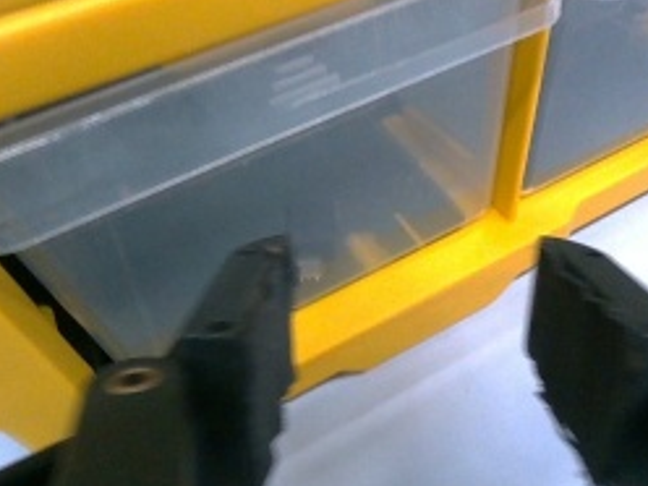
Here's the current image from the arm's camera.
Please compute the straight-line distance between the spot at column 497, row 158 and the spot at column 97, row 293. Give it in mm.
approx 104 millimeters
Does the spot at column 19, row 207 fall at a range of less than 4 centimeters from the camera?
No.
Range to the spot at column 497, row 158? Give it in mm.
151 millimeters, roughly.
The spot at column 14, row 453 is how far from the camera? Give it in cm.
16.5 centimeters.
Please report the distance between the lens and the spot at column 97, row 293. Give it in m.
Looks like 0.113 meters.
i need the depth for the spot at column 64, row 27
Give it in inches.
I'd estimate 3.1 inches.
